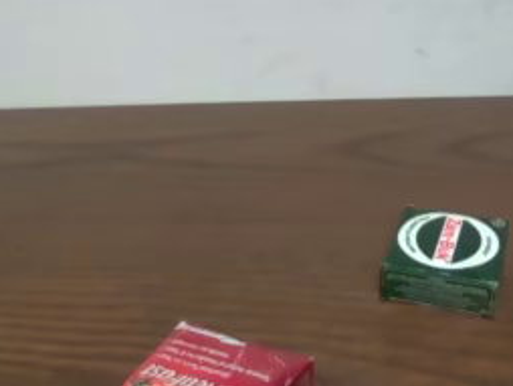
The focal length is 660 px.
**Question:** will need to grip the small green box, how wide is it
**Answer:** Just about 6.0 centimetres.

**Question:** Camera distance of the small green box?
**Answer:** Maybe 35.1 centimetres.

